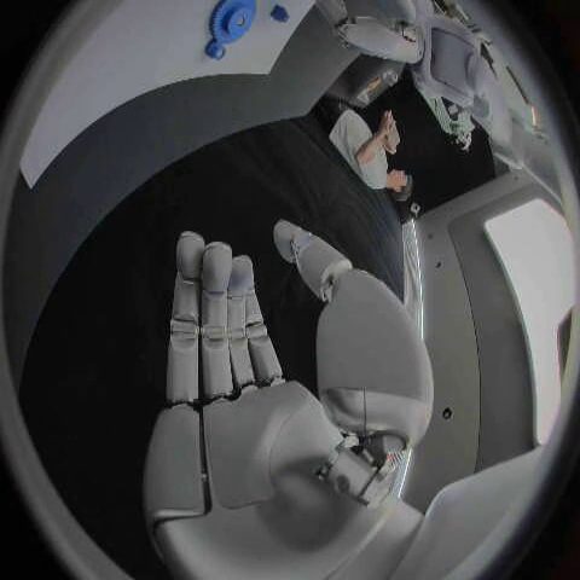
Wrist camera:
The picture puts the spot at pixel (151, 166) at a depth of 19.1 centimeters.
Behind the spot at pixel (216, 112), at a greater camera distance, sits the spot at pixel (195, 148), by 3.5 centimeters.
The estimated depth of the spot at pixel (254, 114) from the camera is 32.7 centimeters.
